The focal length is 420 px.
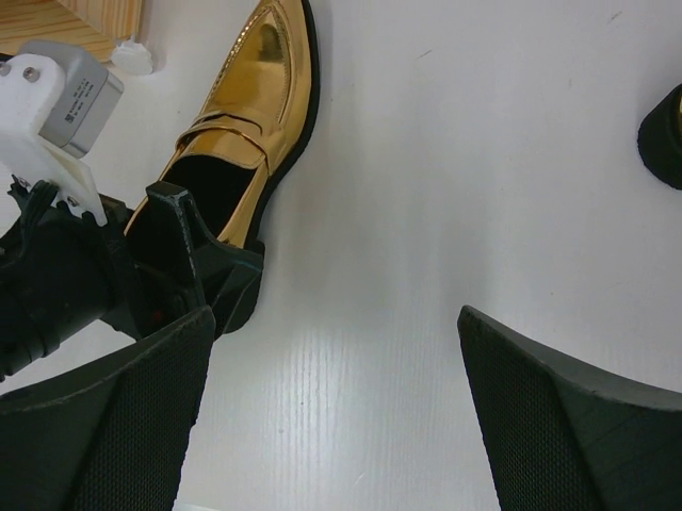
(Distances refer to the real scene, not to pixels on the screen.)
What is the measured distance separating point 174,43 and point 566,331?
427 mm

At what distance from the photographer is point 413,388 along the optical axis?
0.994 ft

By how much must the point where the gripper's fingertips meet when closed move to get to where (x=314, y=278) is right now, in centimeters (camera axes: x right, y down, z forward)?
(-1.7, -0.3, 18.5)

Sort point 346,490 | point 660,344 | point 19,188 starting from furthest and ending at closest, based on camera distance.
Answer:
point 346,490 > point 660,344 > point 19,188

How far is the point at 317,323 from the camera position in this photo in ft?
1.079

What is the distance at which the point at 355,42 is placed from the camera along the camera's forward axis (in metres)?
0.351

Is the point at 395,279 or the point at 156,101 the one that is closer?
the point at 395,279

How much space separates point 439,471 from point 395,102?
0.280 metres

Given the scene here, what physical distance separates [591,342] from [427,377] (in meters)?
0.112

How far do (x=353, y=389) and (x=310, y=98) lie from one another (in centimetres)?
23.4

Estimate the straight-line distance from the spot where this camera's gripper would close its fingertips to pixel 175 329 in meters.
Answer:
0.054

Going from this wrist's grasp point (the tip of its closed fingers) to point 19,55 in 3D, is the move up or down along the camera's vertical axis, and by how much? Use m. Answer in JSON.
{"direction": "up", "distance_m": 0.105}

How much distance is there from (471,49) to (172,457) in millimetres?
337

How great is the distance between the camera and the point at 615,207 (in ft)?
0.927

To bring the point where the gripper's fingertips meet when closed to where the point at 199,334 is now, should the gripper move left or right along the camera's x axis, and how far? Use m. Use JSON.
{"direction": "left", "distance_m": 0.043}

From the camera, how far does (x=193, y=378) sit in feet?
0.415

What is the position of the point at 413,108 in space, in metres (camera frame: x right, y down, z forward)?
(0.060, -0.118, 0.330)

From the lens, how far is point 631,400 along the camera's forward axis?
0.212 ft

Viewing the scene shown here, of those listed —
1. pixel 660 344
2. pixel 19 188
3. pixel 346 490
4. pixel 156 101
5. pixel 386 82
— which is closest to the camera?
pixel 19 188

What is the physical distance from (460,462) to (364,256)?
0.162 m

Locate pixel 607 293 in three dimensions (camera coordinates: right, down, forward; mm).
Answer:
(181, 25, 277)

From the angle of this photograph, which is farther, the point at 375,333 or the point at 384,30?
the point at 384,30

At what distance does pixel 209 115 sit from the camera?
0.301 metres

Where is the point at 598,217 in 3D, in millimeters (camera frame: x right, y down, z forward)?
(179, -27, 285)

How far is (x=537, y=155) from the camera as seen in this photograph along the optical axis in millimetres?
300

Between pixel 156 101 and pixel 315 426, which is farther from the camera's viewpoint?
pixel 156 101

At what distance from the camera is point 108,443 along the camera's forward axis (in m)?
0.081
